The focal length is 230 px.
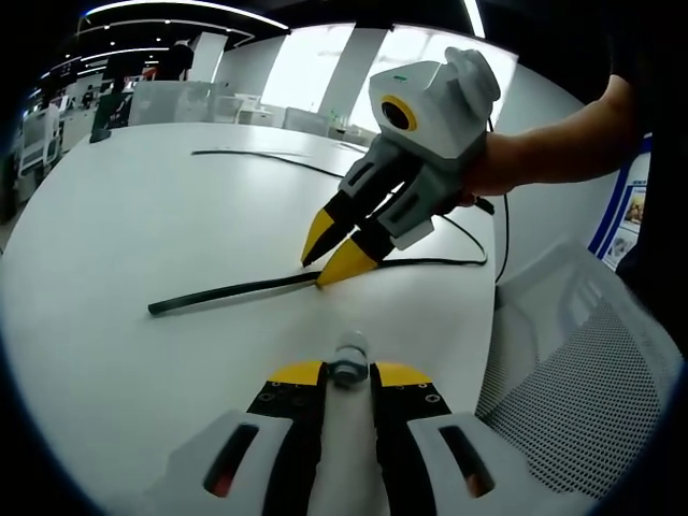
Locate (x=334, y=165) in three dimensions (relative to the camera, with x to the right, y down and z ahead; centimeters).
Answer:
(-3.7, -27.9, 62.4)

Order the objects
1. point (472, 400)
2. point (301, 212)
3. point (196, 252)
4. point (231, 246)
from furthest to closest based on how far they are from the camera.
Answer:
1. point (301, 212)
2. point (231, 246)
3. point (196, 252)
4. point (472, 400)

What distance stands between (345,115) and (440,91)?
331.3 centimetres

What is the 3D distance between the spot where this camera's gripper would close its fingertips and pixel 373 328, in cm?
5.4

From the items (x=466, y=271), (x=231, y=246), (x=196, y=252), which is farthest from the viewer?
(x=466, y=271)

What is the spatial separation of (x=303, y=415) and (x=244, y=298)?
0.337 feet

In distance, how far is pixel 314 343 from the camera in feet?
0.451

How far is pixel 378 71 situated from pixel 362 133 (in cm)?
101.8

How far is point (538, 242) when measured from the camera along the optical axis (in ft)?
5.804

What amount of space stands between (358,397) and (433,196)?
0.138 metres

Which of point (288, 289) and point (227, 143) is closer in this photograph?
point (288, 289)

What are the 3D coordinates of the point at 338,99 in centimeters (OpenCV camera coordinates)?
(-14.1, -237.1, 274.6)

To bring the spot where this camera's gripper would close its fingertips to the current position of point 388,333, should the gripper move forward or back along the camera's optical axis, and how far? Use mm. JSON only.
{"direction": "forward", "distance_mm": 52}

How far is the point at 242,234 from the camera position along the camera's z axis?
7.92 inches

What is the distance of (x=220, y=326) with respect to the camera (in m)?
0.120

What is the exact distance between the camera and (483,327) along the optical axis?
22.1 centimetres

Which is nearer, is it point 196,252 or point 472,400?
point 472,400

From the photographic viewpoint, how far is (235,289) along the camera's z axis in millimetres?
143

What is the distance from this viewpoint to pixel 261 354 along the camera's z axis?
11.7 cm

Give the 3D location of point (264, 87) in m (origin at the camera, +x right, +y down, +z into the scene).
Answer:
(-1.726, -3.611, 3.510)

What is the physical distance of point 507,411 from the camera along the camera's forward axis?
0.405ft

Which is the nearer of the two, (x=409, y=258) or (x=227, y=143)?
(x=409, y=258)

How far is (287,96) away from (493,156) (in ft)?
14.603

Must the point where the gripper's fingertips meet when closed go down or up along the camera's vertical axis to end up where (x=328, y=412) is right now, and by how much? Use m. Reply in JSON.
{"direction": "down", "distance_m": 0.023}

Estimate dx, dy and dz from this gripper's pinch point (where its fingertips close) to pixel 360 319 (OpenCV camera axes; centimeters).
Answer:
(0.6, -1.3, 5.4)

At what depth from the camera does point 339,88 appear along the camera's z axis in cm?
267.9

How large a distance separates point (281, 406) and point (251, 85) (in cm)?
587.3
